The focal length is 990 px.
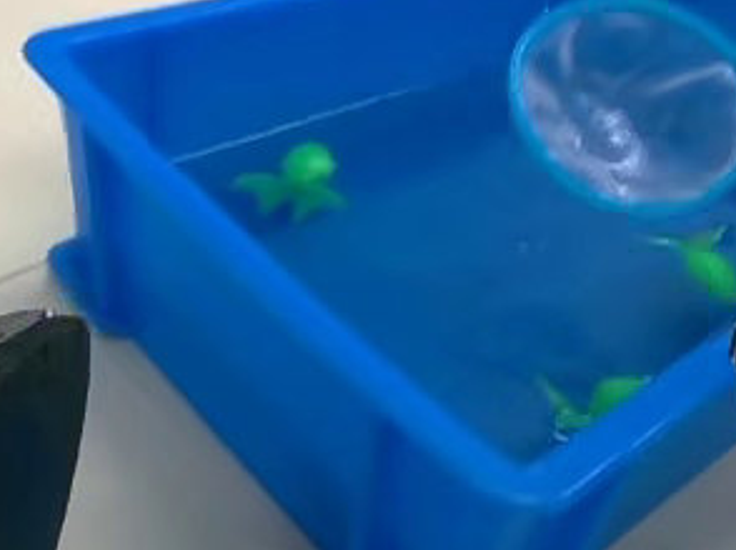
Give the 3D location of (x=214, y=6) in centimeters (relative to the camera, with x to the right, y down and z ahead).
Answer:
(-4.6, -7.9, 29.2)

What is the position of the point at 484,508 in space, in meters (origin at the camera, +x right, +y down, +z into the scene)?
(0.021, 0.042, 0.178)

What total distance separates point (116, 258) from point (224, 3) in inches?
3.30

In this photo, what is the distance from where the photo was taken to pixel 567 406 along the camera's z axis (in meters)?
0.28

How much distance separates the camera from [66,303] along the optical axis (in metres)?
0.30

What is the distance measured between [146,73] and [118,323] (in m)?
0.07

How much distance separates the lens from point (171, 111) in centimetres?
30.5

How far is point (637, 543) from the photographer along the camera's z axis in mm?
260

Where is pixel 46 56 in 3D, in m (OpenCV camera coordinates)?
(-0.084, -0.057, 0.259)

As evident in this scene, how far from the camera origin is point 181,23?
287mm

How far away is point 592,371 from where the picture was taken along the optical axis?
28.6 centimetres

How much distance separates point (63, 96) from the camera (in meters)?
0.24

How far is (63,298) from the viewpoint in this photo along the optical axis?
0.30m

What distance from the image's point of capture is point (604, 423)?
0.19m
